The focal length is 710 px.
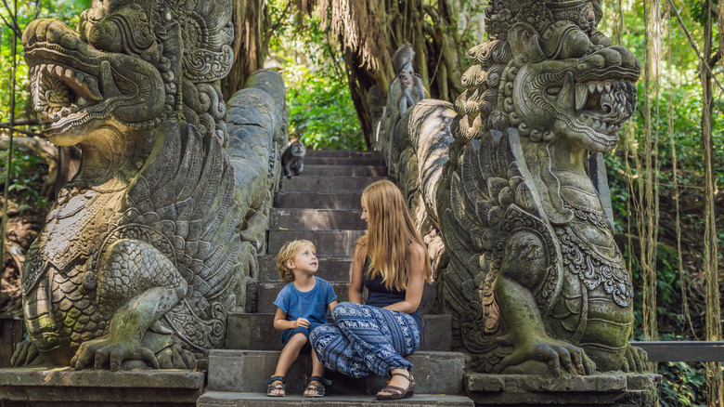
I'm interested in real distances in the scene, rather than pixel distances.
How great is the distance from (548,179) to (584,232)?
1.16 ft

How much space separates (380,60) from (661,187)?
422 cm

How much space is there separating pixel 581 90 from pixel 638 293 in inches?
204

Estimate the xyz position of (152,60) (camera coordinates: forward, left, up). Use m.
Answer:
(3.84, 1.13, 0.77)

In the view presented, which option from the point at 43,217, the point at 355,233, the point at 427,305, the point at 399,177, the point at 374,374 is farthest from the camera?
the point at 43,217

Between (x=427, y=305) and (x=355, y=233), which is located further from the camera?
(x=355, y=233)

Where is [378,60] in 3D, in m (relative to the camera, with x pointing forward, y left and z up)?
(10.23, -0.23, 2.06)

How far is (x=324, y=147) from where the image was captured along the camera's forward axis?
12.8m

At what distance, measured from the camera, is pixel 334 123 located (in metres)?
12.7

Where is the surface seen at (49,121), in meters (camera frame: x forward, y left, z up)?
(3.67, 1.62, 0.43)

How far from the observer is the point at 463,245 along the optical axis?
3963 mm

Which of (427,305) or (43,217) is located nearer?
(427,305)

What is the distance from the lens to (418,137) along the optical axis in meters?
6.16

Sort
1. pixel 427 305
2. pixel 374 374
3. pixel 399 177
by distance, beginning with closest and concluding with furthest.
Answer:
pixel 374 374 < pixel 427 305 < pixel 399 177

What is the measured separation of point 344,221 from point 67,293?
9.06 feet

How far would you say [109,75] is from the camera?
12.1 ft

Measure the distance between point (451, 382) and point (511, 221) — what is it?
876 mm

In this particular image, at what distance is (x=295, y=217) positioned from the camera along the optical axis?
604 cm

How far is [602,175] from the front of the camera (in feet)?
13.6

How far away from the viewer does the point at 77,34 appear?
3.71 metres

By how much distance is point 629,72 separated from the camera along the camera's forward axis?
364 centimetres

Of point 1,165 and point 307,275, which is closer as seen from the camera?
point 307,275

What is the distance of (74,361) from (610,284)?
2.65 meters
